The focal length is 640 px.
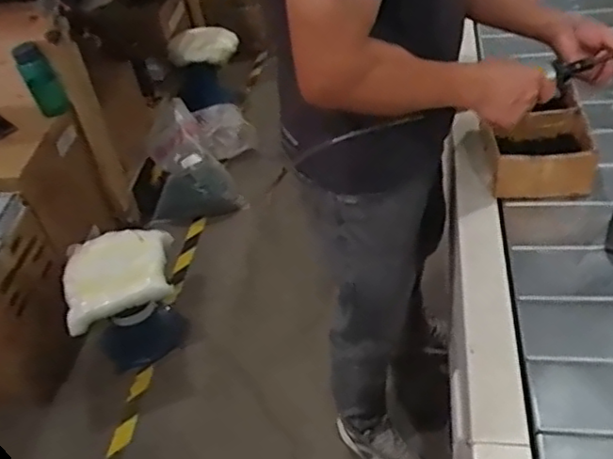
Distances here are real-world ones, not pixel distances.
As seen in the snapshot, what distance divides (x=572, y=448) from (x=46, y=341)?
54.01 inches

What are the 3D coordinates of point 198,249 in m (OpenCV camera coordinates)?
(-0.383, 0.072, 2.251)

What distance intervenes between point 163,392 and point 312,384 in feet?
1.540

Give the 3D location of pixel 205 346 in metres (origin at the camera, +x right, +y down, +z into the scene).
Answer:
(-0.324, 0.377, 2.044)

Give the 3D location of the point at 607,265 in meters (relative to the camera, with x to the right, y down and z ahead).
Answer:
(0.434, 0.052, 0.917)

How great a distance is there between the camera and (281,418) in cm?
185.6

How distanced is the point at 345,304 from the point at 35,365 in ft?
3.239

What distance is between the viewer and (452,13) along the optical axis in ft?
3.274

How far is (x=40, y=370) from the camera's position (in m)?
1.729

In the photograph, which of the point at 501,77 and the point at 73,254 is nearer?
the point at 501,77

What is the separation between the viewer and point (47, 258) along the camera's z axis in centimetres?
179.7

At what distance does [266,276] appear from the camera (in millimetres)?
1967

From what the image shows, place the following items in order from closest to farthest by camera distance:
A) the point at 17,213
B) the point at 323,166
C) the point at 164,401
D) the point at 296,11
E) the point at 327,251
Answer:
the point at 296,11
the point at 323,166
the point at 327,251
the point at 17,213
the point at 164,401

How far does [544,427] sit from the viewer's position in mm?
733

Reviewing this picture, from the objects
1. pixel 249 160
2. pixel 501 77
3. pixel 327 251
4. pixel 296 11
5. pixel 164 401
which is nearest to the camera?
pixel 296 11

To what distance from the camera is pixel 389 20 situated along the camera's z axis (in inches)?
33.39

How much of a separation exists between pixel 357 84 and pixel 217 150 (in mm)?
1964

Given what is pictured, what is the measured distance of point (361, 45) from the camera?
2.565ft

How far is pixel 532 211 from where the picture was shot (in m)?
1.030

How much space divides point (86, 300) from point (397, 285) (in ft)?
2.963

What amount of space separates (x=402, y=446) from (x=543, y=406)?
0.763 m

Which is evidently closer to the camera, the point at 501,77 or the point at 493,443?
the point at 493,443

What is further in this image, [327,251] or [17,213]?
[17,213]
